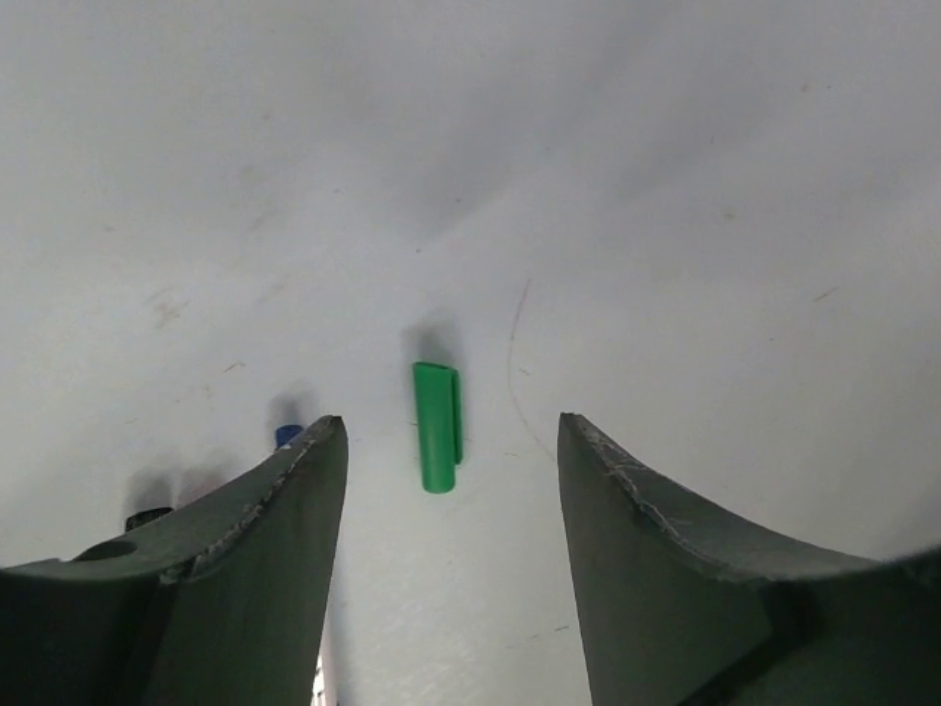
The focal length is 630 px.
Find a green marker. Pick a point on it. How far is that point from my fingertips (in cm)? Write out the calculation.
Where the fingertips would meet: pixel (449, 435), depth ≈ 14.9 cm
Green marker: pixel (435, 378), depth ≈ 19.2 cm
Forward = object depth - fingertip depth = 19.2 - 14.9 = 4.3 cm
Right of the fingertips ≈ -0.4 cm
Down from the fingertips ≈ -1.2 cm
Distance = √(forward² + right² + down²) = √(4.3² + (-0.4)² + (-1.2)²) = 4.5 cm
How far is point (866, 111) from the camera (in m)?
0.21
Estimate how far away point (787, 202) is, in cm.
20.8
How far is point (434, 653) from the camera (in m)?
0.22
